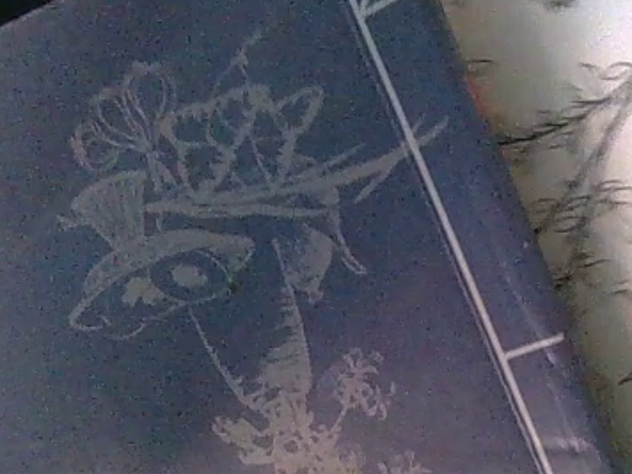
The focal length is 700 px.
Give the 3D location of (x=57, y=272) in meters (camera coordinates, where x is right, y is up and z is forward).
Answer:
(-0.039, -0.006, 0.111)

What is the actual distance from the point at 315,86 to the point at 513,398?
0.165 ft

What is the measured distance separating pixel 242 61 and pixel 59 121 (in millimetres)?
30

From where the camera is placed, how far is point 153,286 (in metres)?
0.107

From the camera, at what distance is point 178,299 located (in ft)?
0.347

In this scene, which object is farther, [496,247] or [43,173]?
[43,173]

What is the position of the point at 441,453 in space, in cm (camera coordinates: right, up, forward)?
(1.8, -3.1, 9.5)

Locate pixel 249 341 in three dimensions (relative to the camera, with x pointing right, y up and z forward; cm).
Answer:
(-1.0, -1.5, 10.3)

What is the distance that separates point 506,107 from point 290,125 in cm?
3.4

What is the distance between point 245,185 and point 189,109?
1.3 cm

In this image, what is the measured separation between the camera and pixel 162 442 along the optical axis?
109mm

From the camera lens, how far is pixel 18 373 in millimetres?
115

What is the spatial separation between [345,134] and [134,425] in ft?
0.184

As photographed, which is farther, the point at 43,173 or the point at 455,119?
the point at 43,173

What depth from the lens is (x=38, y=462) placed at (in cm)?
11.6

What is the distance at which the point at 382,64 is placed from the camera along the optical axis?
9.2 cm

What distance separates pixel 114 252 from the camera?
10.8cm

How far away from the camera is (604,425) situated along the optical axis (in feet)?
0.292

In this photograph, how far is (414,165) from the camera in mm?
92
